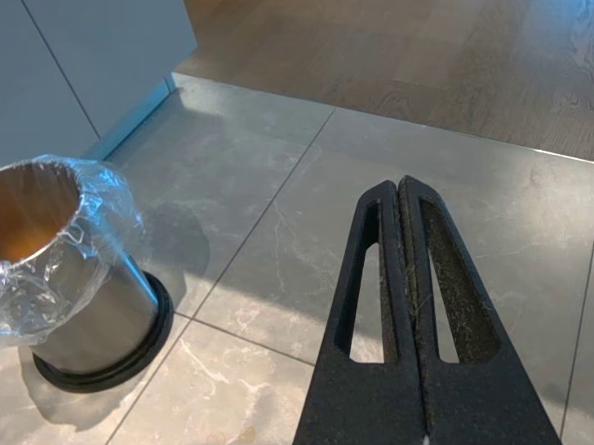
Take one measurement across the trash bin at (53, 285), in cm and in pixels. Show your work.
Real size ≈ 35.7 cm
Edges: (4, 168), (98, 390)
Size in the image = √((98 − 4)² + (390 − 168)²) = 241 px
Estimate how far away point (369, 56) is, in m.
1.333
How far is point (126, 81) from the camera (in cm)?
105.3
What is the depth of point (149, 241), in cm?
98.1
